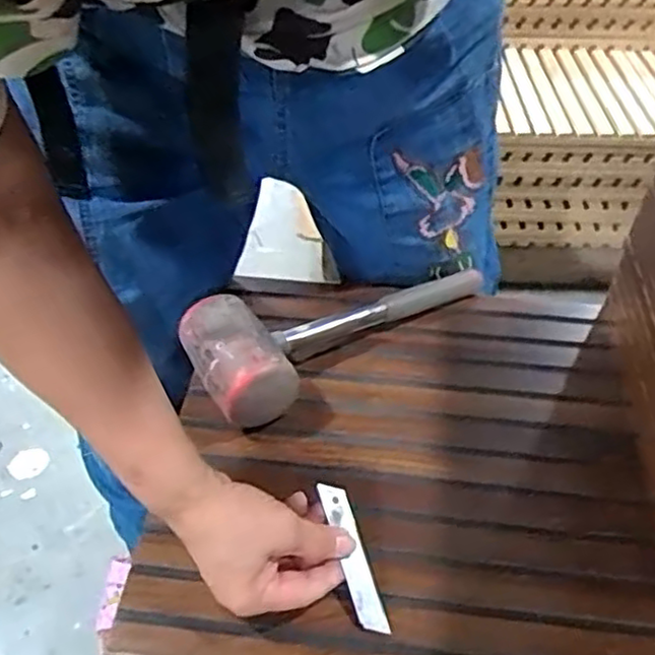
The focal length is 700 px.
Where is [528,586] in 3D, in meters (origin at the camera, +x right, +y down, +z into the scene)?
(0.139, 0.179, 0.485)

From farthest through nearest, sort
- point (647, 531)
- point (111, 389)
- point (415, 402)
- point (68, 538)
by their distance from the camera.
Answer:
point (68, 538), point (415, 402), point (647, 531), point (111, 389)

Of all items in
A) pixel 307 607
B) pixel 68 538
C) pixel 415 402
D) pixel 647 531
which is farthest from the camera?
pixel 68 538

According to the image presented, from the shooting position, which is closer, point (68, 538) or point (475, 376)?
point (475, 376)

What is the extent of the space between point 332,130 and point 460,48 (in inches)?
4.47

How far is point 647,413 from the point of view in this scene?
54.9 cm

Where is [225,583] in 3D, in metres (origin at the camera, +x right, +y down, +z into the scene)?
(-0.063, 0.158, 0.428)

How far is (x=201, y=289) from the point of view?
1.937 feet

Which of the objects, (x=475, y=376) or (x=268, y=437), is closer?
(x=268, y=437)

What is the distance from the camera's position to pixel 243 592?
0.425 meters

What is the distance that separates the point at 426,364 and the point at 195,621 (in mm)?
287

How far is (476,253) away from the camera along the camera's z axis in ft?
2.302

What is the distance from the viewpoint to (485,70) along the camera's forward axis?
1.886ft

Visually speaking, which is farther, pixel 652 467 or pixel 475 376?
pixel 475 376

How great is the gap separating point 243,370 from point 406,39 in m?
0.257

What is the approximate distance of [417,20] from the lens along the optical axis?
1.535 feet

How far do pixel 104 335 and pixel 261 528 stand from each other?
152mm

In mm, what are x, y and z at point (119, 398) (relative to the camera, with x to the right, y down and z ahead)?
(-115, 39, 385)

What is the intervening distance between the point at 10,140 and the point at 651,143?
3.232 ft

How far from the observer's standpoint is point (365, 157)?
1.880ft

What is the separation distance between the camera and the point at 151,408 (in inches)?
15.87

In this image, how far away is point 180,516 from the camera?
414 mm

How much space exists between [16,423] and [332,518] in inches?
29.73
